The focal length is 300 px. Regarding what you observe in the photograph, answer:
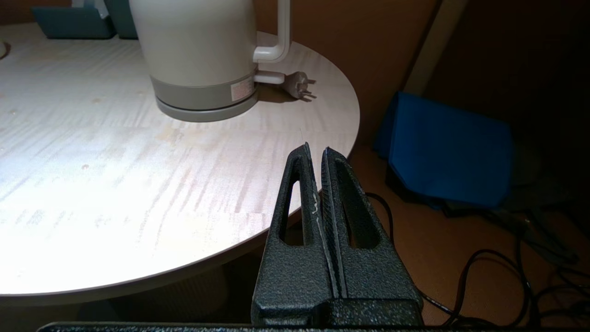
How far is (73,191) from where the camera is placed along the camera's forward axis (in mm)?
278

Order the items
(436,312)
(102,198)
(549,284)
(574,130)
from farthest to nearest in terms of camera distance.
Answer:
(574,130), (549,284), (436,312), (102,198)

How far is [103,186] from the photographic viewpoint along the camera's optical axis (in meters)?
0.285

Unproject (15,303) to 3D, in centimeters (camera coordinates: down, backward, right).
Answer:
(10.0, -21.2, -20.6)

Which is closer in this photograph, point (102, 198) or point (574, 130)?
point (102, 198)

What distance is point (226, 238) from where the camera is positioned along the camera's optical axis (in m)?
0.247

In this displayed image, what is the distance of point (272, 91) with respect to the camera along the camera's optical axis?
0.427 meters

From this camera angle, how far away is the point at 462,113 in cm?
71.5

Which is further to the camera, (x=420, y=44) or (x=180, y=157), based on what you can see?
(x=420, y=44)

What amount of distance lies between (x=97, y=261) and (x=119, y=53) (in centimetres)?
42.5

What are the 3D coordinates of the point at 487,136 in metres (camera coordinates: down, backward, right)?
(-0.071, -0.698, 0.447)

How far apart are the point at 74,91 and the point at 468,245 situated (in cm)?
74.1

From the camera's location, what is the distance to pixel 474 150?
0.680 m

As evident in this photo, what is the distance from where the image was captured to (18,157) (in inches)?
12.22

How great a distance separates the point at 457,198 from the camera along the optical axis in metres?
0.636

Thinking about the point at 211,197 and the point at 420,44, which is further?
the point at 420,44

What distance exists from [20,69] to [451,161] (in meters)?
0.821

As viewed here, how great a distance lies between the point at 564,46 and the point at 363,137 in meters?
0.492

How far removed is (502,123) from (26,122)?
90.8 centimetres

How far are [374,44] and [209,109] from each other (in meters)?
0.508

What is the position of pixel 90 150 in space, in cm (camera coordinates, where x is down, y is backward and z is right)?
(-1.8, -32.3, -23.1)

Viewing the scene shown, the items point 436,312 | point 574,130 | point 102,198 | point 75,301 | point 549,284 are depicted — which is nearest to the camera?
point 75,301

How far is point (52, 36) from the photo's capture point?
54.1 centimetres
